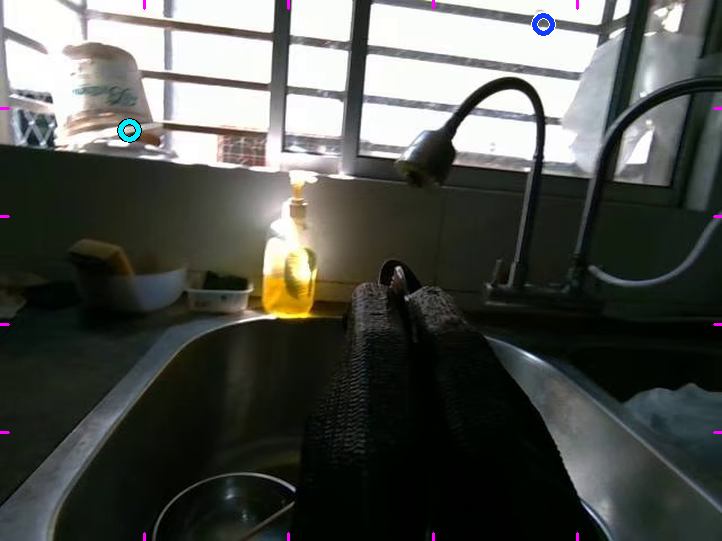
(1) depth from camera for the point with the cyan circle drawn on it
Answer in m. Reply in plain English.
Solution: About 0.769 m from the camera.
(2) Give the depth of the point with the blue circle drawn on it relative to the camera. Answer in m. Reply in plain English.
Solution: Approximately 0.775 m.
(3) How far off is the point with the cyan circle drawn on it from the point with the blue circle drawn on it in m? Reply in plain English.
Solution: 0.723 m
